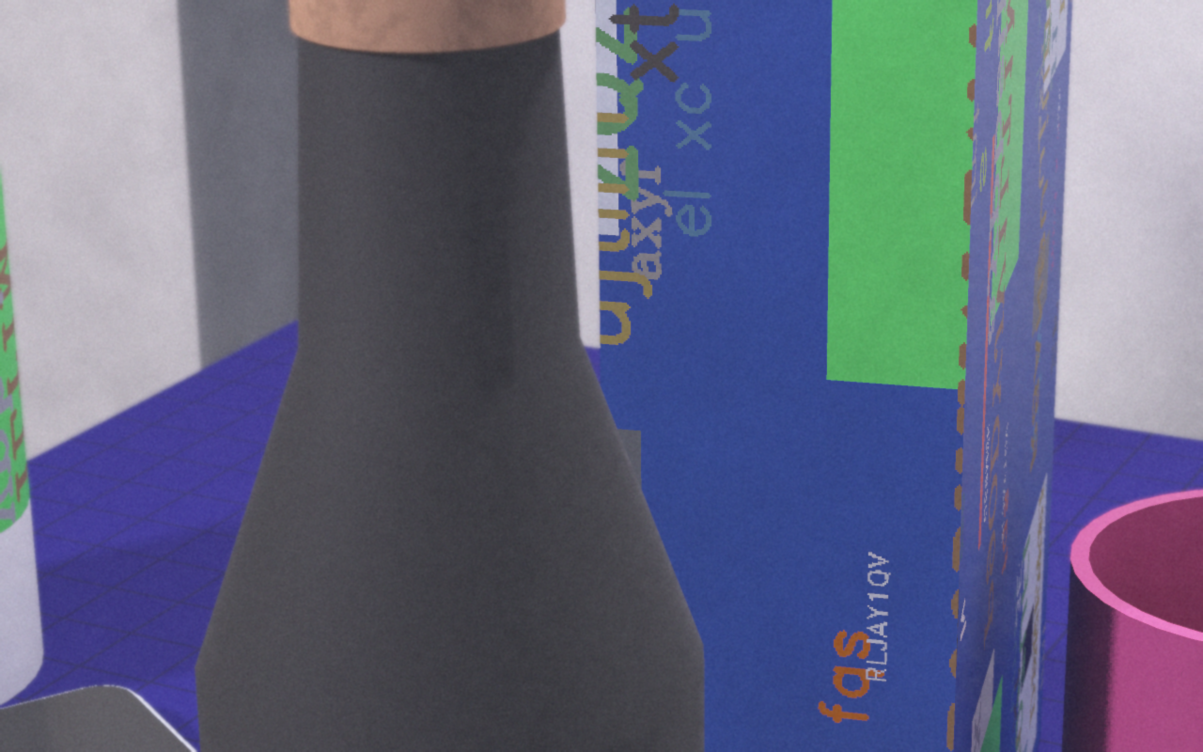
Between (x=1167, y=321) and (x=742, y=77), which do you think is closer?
(x=742, y=77)

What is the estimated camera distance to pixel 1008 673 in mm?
524

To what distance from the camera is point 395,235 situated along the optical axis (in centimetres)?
29.6

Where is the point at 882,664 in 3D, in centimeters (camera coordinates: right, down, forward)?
(4.5, 4.6, 44.0)

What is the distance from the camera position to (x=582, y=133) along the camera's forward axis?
91.9cm

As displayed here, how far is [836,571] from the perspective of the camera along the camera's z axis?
43.7cm

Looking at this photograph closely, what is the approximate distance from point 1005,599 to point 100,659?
0.24 m

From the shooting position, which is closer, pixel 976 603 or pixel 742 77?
pixel 742 77

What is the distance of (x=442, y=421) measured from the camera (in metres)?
0.30

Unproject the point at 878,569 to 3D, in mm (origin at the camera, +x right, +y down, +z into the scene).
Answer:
(43, 30, 435)

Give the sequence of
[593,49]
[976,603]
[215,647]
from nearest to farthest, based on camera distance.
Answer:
1. [215,647]
2. [976,603]
3. [593,49]

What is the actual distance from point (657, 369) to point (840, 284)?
3.3 centimetres

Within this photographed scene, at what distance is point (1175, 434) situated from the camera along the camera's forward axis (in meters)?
0.85

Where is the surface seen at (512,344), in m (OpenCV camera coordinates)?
(-0.010, -0.003, 0.301)

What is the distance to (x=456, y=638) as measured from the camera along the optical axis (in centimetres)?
30.0

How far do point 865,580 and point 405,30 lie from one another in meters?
0.17

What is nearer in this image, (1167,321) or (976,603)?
(976,603)

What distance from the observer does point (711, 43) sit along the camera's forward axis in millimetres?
414

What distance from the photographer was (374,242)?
297 millimetres

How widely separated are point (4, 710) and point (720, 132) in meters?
0.27

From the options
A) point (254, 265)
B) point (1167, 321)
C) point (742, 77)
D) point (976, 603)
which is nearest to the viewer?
point (742, 77)

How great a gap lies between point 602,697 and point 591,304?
63.4cm

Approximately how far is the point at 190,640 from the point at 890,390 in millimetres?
282
